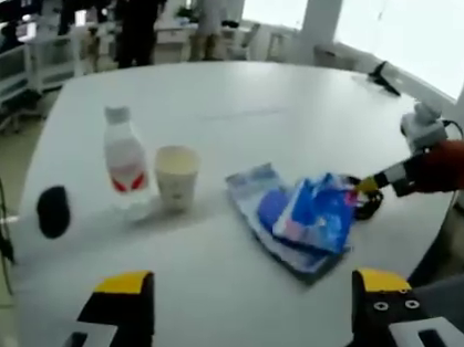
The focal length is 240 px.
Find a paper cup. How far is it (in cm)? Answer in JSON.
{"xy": [176, 175], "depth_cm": 29.6}
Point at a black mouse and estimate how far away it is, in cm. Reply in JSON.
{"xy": [54, 209], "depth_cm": 26.6}
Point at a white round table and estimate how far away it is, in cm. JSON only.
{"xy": [224, 106], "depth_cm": 68.0}
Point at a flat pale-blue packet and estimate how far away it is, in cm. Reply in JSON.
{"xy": [251, 188], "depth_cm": 40.0}
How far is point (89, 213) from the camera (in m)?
0.30
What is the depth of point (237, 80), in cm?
91.5
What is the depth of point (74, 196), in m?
0.32
